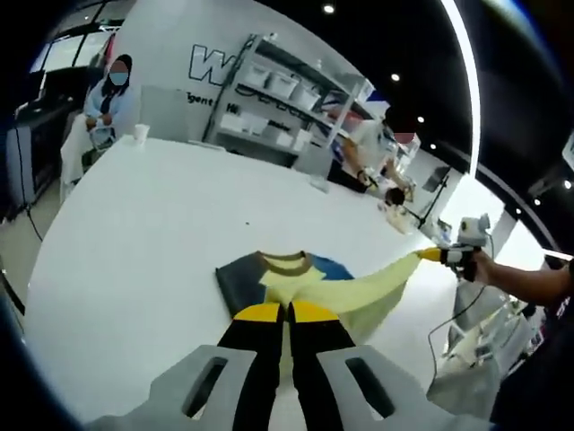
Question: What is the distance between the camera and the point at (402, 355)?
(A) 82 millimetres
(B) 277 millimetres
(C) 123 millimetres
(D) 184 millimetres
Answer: B

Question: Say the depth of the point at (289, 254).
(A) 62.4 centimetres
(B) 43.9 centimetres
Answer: B

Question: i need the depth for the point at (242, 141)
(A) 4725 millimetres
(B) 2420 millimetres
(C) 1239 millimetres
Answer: B

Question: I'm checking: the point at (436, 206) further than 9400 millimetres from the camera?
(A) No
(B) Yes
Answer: A

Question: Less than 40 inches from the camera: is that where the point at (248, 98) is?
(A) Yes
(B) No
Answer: B

